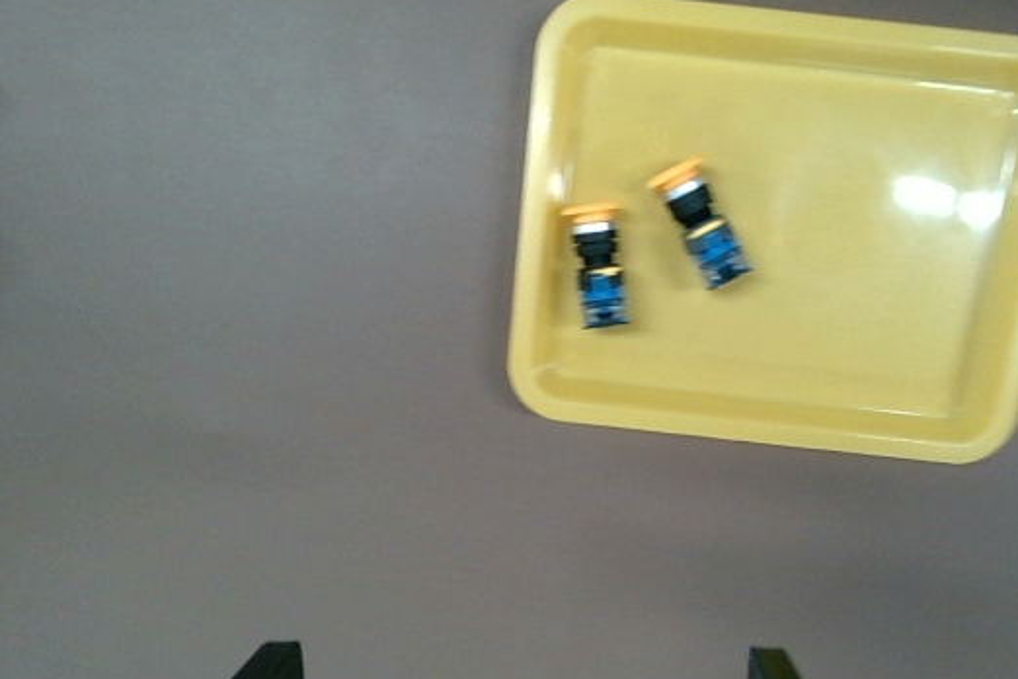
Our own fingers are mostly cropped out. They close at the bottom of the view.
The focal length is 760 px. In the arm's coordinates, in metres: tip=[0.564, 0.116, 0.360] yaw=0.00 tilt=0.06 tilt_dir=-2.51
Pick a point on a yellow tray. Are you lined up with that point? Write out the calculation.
Yellow tray: at (886, 162)
Spot straight below the gripper: (586, 402)
Gap right in the image ~ 0.194 m
Gap up in the image ~ 0.151 m
Image right, in the arm's axes = (cos(yaw), sin(yaw)) = (cos(0.00), sin(0.00)) = (1.000, 0.000)
Image up, in the arm's axes = (-sin(yaw), cos(yaw)) = (0.000, 1.000)
Move = gap right * image right + gap up * image up = 0.194 * (1.000, 0.000) + 0.151 * (0.000, 1.000) = (0.194, 0.151) m
New position = tip + move = (0.564, 0.116) + (0.194, 0.151) = (0.758, 0.267) m
Distance to move = sqrt(0.194**2 + 0.151**2) = 0.246 m
Lined up (within 0.02 m)? 0.246 >= 0.02, so no
